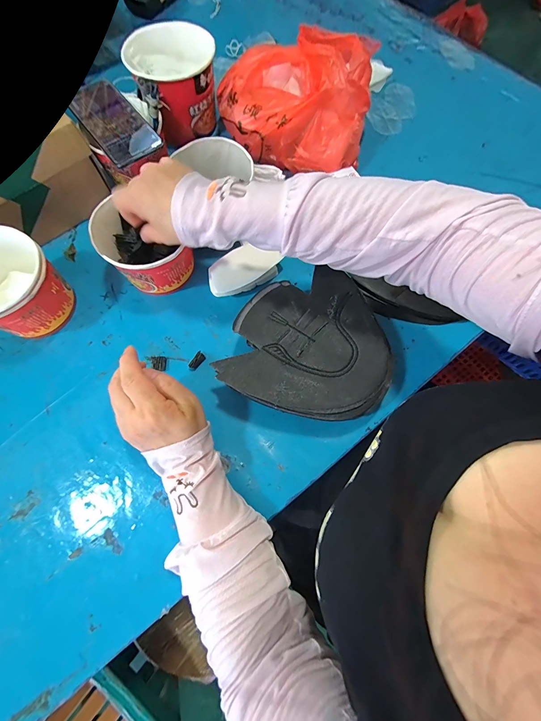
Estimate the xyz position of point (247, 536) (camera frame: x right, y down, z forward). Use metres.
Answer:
(-0.022, 0.172, 0.292)

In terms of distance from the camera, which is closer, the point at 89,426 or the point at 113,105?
the point at 89,426

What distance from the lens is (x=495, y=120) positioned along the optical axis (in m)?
0.512

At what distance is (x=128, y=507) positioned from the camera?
343 mm

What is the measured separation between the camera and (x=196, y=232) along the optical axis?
302 mm

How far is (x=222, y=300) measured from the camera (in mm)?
423

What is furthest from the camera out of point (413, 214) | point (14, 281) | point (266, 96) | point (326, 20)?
point (326, 20)

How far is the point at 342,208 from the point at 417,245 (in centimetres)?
6.9

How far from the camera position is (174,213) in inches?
11.65

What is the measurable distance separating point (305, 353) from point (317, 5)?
833 millimetres

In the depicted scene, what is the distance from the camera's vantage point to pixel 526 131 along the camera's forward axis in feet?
1.661

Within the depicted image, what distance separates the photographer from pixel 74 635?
0.301m

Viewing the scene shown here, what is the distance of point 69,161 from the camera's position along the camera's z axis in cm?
39.0

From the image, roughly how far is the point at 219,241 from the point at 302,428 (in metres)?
0.233

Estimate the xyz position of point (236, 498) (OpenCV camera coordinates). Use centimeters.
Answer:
(-3.5, 14.4, 31.2)

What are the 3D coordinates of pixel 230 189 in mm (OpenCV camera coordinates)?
(-38, -161, 281)

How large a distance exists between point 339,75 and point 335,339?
342 mm

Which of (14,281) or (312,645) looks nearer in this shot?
(312,645)

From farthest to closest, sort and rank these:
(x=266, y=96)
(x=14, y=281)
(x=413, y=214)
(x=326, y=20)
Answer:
(x=326, y=20)
(x=266, y=96)
(x=14, y=281)
(x=413, y=214)

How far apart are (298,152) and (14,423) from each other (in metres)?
0.542

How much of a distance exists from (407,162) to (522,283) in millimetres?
433

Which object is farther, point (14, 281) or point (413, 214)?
point (14, 281)

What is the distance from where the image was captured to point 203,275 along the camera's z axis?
43.4cm
